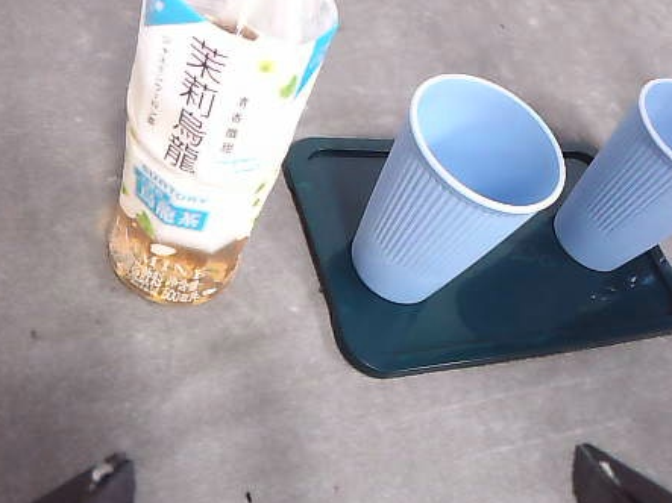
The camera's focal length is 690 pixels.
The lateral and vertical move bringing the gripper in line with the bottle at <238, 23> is 4 cm to the left and 8 cm up.
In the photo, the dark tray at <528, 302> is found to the right of the gripper.
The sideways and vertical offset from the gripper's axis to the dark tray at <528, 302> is 11 cm to the right and 8 cm down.
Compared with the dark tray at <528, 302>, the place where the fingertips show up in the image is lower.
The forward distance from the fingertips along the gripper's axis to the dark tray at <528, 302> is 30 cm.
